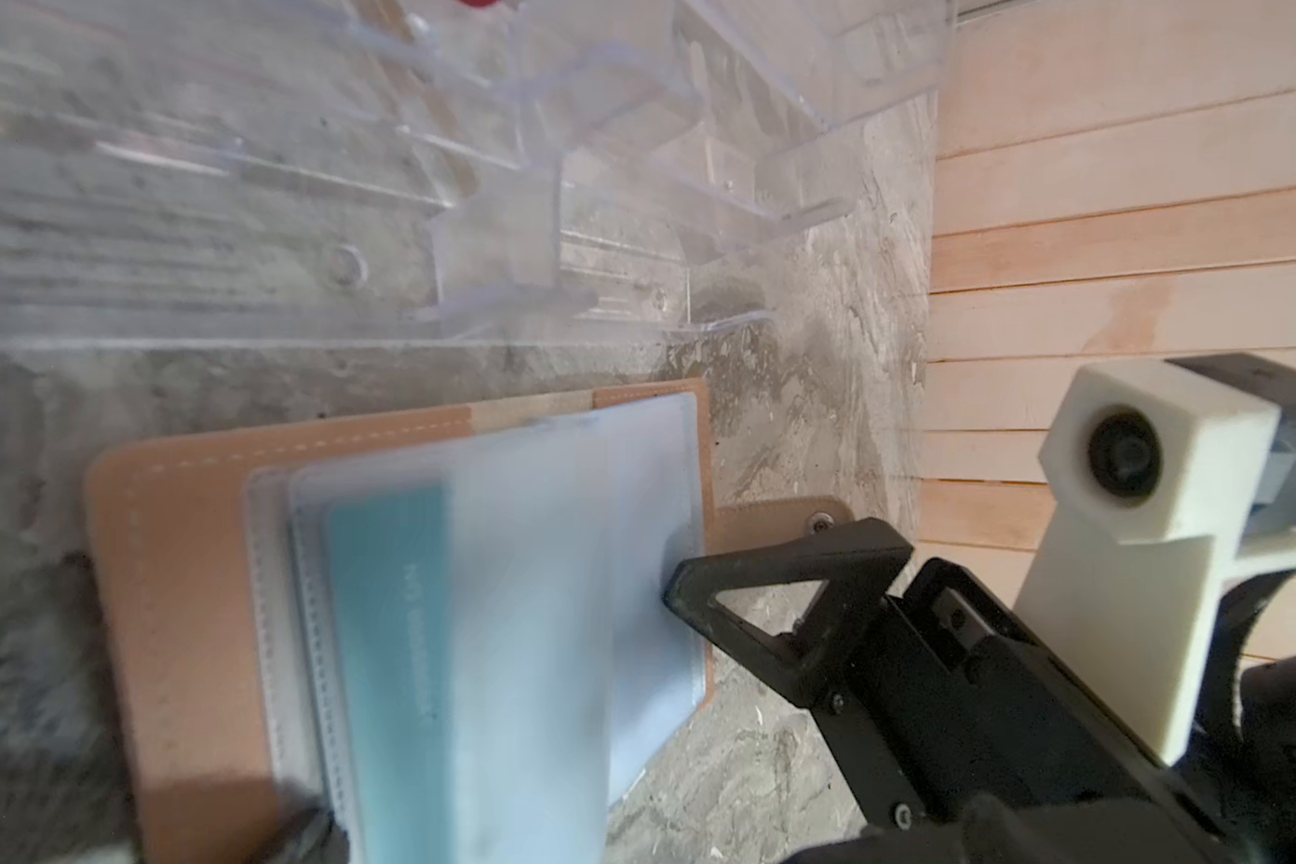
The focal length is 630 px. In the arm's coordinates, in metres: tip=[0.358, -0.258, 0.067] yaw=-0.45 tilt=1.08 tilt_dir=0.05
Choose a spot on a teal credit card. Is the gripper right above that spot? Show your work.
Teal credit card: at (390, 655)
Where the gripper would land: (452, 756)
Offset right in the picture ≈ -0.014 m
Offset up in the picture ≈ 0.021 m
Picture right, in the arm's axes = (cos(yaw), sin(yaw)) = (cos(-0.45), sin(-0.45)) = (0.900, -0.435)
Picture up, in the arm's axes = (-sin(yaw), cos(yaw)) = (0.435, 0.900)
Move = offset right × picture right + offset up × picture up = -0.014 × (0.900, -0.435) + 0.021 × (0.435, 0.900) = (-0.003, 0.025) m
Goal = tip + move = (0.358, -0.258) + (-0.003, 0.025) = (0.355, -0.233) m
Length of the move = √((-0.003)² + 0.025²) = 0.025 m
Lined up (within 0.02 m)? 0.025 ≥ 0.02, so no
